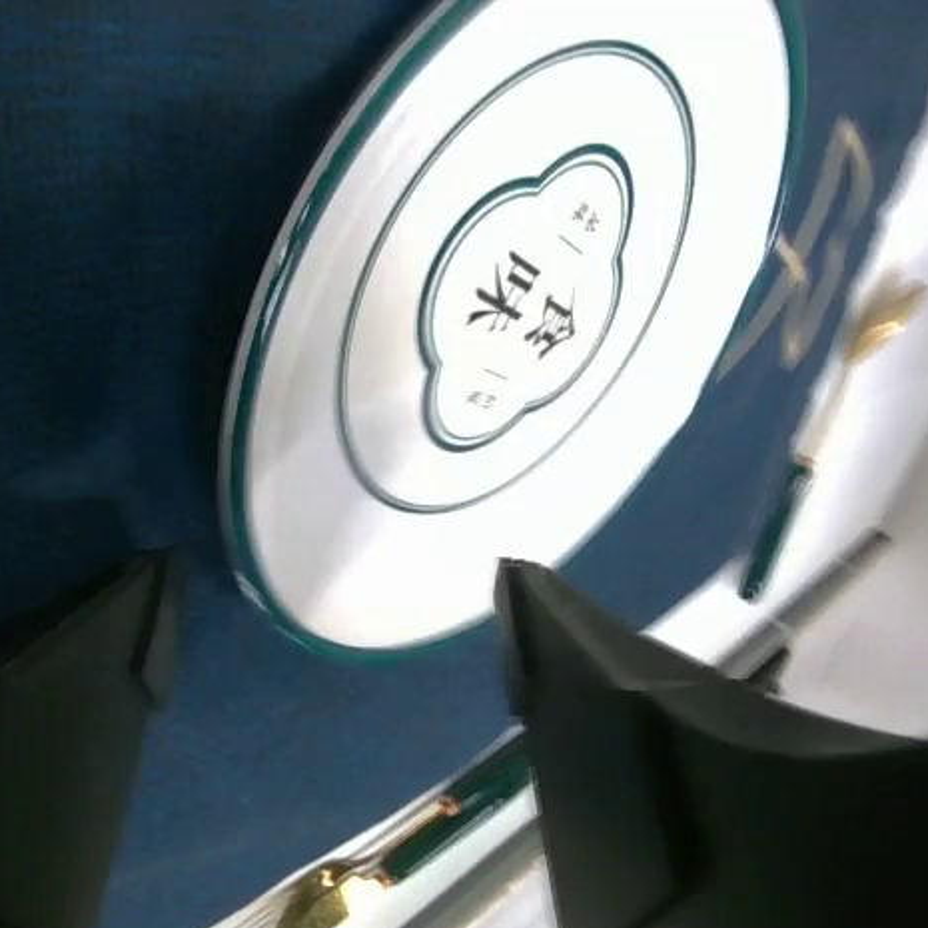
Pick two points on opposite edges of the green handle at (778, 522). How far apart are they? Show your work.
Actual size ≈ 8.6 cm
Endpoints: (746, 599), (804, 462)
Size in the image = √((804 - 746)² + (599 - 462)²) = 149 px
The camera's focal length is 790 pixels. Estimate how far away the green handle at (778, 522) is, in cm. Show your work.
Distance from the camera = focal length · actual size / size in the image = 790 · 8.6 / 149 = 45.6 cm
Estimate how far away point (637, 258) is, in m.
0.210
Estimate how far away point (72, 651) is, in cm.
10.2
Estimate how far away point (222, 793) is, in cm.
20.9
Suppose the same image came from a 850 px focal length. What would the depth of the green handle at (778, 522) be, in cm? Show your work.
Distance from the camera = focal length · actual size / size in the image = 850 · 8.6 / 149 = 49.1 cm
